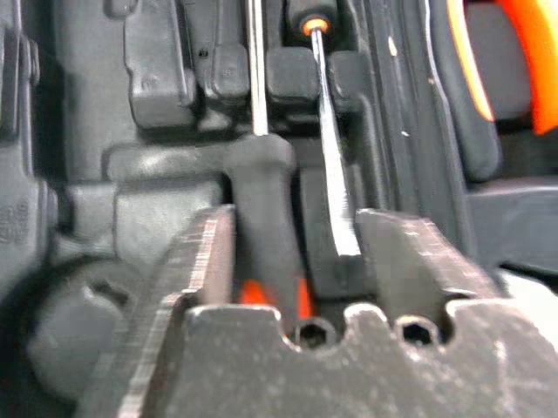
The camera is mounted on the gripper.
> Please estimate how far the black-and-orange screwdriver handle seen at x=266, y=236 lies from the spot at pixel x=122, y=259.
4.4 cm.
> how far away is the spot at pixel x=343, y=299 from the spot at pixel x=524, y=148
9.5 cm.
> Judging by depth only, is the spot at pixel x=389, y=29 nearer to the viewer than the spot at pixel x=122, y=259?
No.
